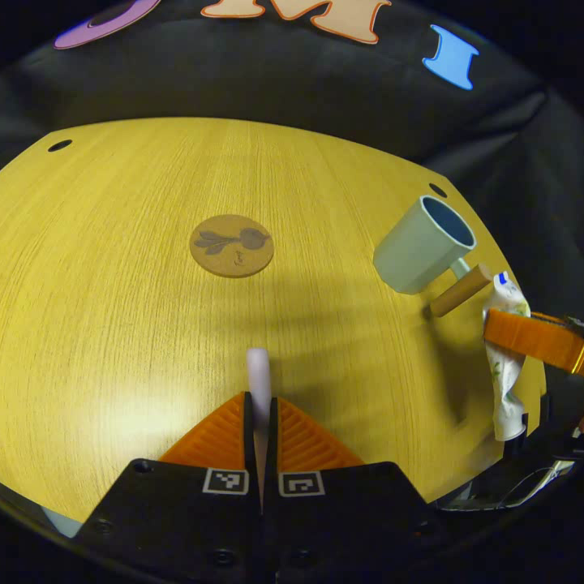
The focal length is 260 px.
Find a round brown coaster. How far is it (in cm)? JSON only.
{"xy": [232, 245], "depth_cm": 24.7}
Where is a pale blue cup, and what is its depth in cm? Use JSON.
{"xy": [426, 243], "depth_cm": 19.2}
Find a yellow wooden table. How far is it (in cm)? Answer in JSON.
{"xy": [87, 292], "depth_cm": 19.2}
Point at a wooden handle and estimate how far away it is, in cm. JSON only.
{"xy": [460, 290], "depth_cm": 18.3}
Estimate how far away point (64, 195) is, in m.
0.254
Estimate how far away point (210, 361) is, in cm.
18.5
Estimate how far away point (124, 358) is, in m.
0.171
